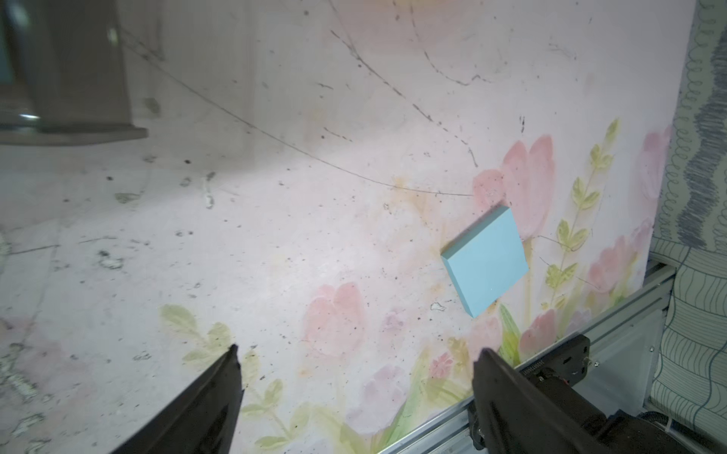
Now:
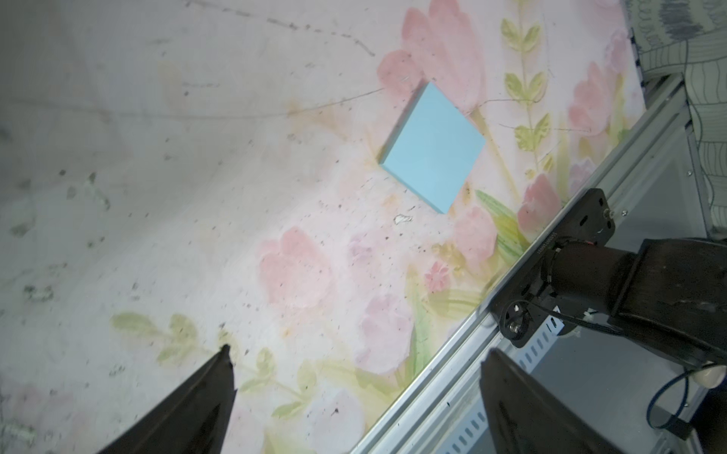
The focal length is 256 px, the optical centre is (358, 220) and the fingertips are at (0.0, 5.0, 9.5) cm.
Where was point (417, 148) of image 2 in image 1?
[477, 256]
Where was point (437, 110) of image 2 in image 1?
[506, 230]
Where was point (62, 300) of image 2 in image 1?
[128, 275]
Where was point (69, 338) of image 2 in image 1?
[116, 311]
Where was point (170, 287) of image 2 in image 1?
[227, 297]
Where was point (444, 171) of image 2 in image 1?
[488, 283]
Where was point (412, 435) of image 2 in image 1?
out of view
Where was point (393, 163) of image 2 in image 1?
[455, 261]
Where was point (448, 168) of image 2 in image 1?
[492, 281]
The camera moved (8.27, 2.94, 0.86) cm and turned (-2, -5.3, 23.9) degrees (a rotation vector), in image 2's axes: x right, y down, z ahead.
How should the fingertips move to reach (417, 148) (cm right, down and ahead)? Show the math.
Match in image 1: (477, 256)
Lens distortion: small
With the camera's turn undone = (477, 256) rotated by (2, 5.3, -23.9) degrees = (509, 190)
Parallax in x = 509 - 417 = 92 px
Pixels from centre = 509 - 358 = 151 px
Depth = (focal length * move right - pixels from centre * move ahead) / parallax = (256 * 8.27 - 151 * 0.86) / 92 = (2117.12 - 129.86) / 92 = 1987.26 / 92 = 21.6 cm
Right of the camera: about 5.0 cm
Down from the camera: about -5.7 cm
From the fingertips = (right, down, depth) - fingertips = (5.0, -5.7, 21.6) - (0.0, 5.0, 9.5) = (5.0, -10.7, 12.1) cm
Between the fingers? no
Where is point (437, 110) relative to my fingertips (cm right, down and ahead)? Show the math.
Match in image 1: (506, 230)
Lens distortion: small
With the camera's turn undone = (506, 230) rotated by (2, 5.3, -23.9) degrees = (528, 152)
Parallax in x = 528 - 437 = 91 px
Pixels from centre = 528 - 358 = 170 px
Depth = (focal length * move right - pixels from centre * move ahead) / parallax = (256 * 8.27 - 170 * 0.86) / 91 = (2117.12 - 146.2) / 91 = 1970.92 / 91 = 21.7 cm
Right of the camera: about 6.7 cm
Down from the camera: about -8.7 cm
From the fingertips = (right, down, depth) - fingertips = (6.7, -8.7, 21.7) - (0.0, 5.0, 9.5) = (6.7, -13.7, 12.2) cm
Between the fingers? no
